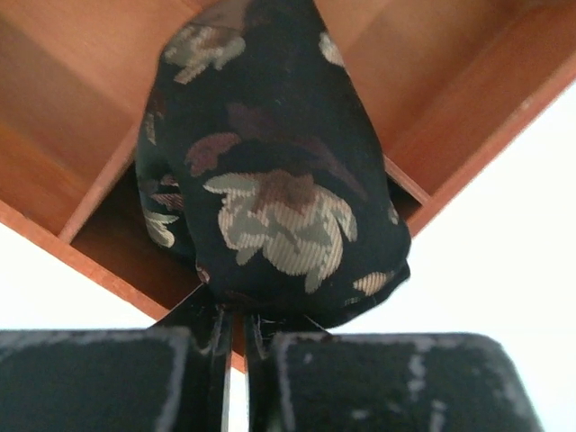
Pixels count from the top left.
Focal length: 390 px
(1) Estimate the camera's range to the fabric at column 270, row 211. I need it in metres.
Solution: 0.087 m
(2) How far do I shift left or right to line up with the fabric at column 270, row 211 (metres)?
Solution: right 0.008 m
